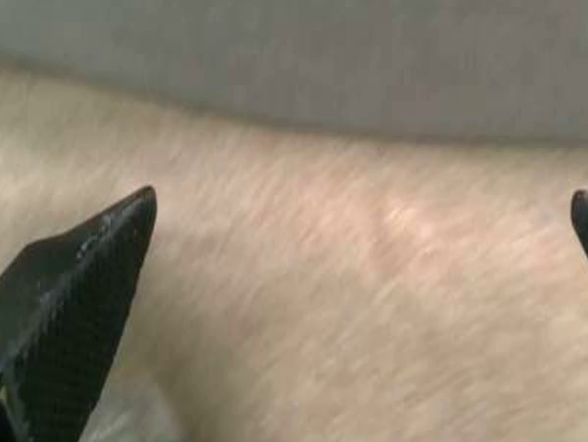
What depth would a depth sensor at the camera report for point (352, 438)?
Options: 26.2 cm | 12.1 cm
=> 26.2 cm
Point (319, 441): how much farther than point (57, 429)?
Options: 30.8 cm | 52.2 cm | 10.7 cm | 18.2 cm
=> 18.2 cm
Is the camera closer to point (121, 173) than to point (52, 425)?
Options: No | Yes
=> No
